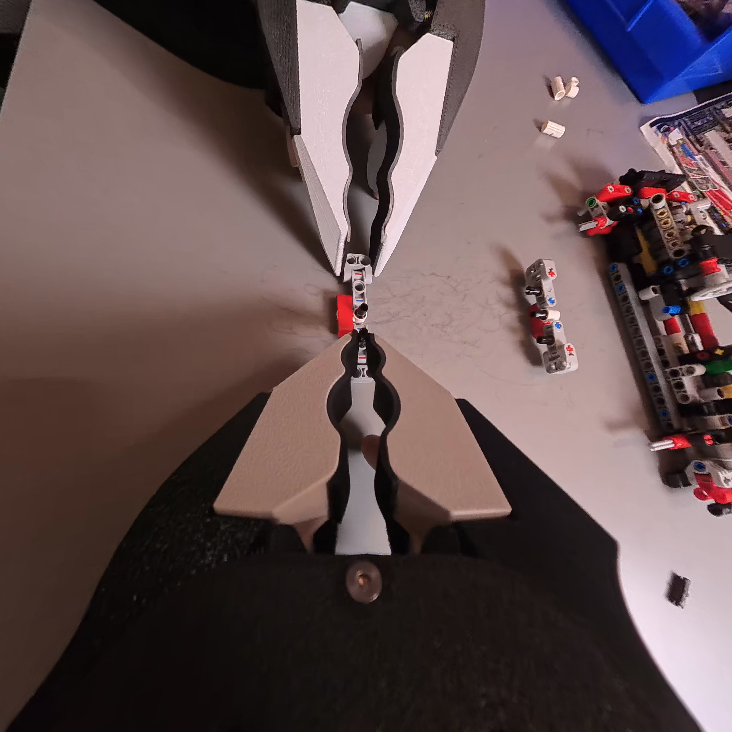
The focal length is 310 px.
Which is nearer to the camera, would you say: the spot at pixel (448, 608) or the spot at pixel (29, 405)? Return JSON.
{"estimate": "spot at pixel (448, 608)"}
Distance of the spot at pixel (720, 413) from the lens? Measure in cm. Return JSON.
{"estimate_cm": 19.2}
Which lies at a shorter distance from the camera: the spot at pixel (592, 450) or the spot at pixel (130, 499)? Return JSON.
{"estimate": "spot at pixel (130, 499)"}
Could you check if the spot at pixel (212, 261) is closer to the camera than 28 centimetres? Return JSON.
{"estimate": true}
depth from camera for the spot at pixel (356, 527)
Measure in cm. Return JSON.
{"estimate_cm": 14.5}
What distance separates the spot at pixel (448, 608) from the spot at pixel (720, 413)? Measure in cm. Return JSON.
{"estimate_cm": 25.4}
